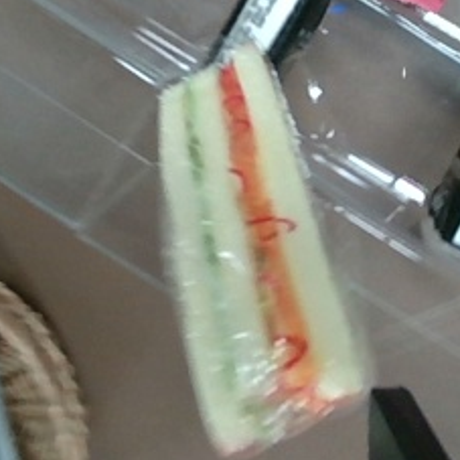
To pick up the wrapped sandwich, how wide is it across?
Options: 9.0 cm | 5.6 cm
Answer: 5.6 cm
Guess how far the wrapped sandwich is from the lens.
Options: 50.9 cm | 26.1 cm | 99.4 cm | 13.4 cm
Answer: 26.1 cm
